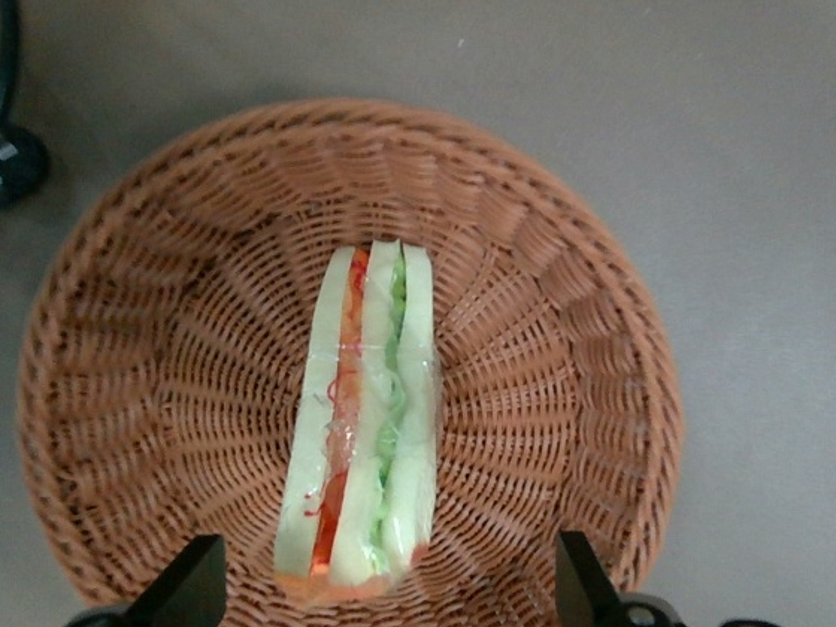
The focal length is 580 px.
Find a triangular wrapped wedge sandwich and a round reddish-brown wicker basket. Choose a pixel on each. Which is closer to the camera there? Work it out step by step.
Triangular wrapped wedge sandwich: pixel (362, 424), depth ≈ 23.4 cm
Round reddish-brown wicker basket: pixel (170, 323), depth ≈ 28.0 cm
Depths: 23.4 < 28.0
Closer to the camera: triangular wrapped wedge sandwich
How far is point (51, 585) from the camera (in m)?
0.323
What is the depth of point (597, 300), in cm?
26.1
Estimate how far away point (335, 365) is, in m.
0.239
